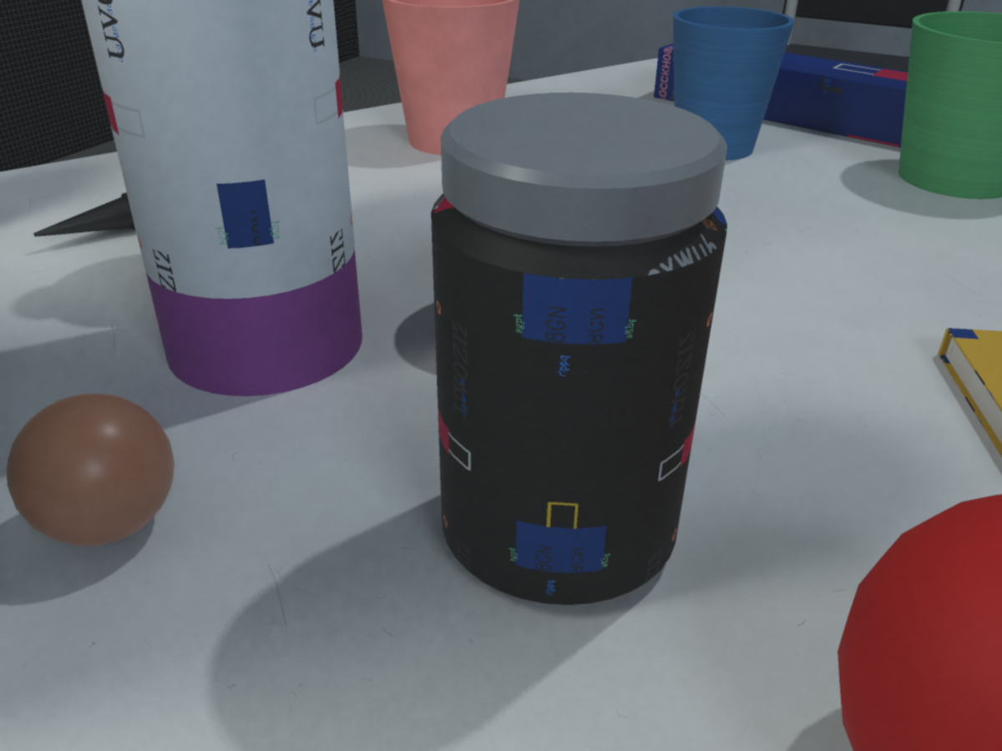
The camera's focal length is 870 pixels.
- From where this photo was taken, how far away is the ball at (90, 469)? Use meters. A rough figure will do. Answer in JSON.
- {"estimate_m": 0.23}
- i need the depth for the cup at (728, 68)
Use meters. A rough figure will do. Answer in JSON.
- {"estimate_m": 0.50}
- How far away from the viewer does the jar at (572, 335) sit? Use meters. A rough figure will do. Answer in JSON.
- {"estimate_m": 0.18}
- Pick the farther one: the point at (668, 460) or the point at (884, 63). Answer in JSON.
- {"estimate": "point at (884, 63)"}
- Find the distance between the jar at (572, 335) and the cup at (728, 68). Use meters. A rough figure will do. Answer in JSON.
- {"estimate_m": 0.38}
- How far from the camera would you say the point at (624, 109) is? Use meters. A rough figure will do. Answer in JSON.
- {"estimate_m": 0.20}
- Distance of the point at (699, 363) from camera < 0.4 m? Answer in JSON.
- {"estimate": true}
